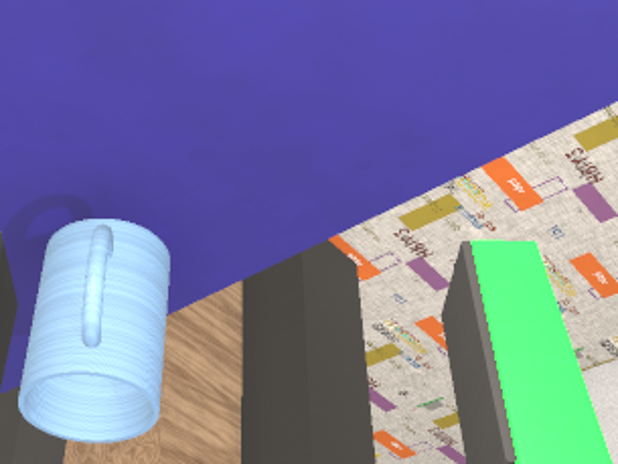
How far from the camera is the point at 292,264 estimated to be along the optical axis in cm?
182.8

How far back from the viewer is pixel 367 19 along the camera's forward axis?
44.3 cm

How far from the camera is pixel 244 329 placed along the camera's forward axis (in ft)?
5.965

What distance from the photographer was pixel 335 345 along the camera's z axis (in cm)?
178.9

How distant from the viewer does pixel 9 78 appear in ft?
1.511

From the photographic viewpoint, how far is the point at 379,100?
48.3 centimetres

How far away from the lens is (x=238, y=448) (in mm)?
1657
